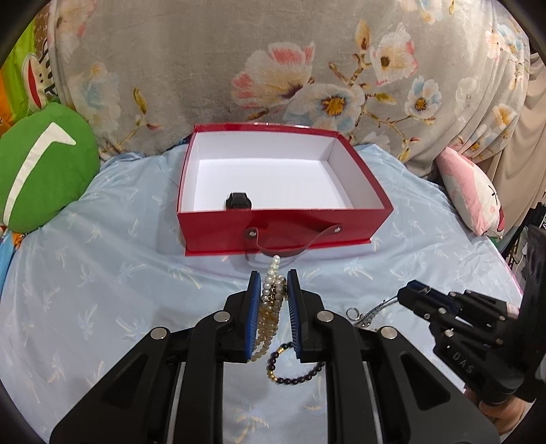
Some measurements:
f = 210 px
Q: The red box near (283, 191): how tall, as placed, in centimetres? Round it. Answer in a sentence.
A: Its top is 10cm up.
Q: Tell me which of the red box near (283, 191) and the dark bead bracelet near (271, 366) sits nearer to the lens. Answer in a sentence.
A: The dark bead bracelet is closer to the camera.
